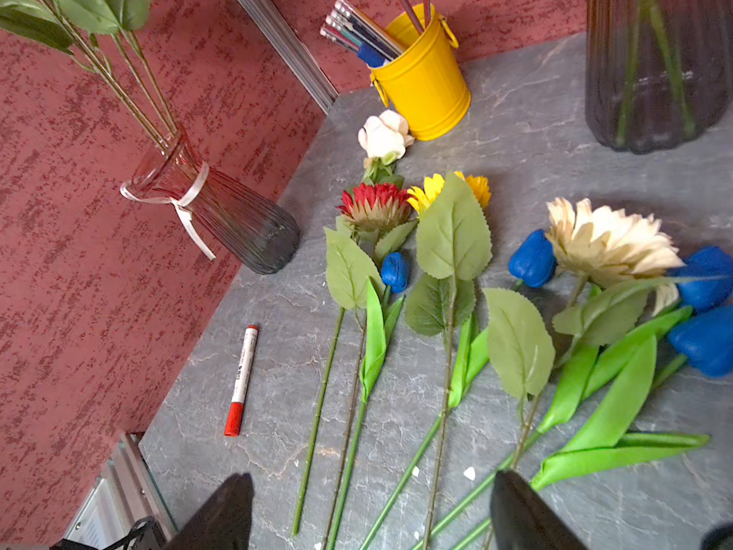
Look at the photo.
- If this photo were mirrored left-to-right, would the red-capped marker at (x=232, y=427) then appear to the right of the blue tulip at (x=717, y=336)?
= yes
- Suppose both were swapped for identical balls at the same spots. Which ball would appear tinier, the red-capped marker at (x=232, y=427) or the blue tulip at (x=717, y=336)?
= the red-capped marker
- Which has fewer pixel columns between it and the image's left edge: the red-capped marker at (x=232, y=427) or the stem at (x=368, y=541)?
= the red-capped marker
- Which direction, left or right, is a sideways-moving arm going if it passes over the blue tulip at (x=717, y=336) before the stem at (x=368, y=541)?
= left
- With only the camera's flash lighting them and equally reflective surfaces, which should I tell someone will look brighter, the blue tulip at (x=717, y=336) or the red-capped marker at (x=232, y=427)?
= the blue tulip
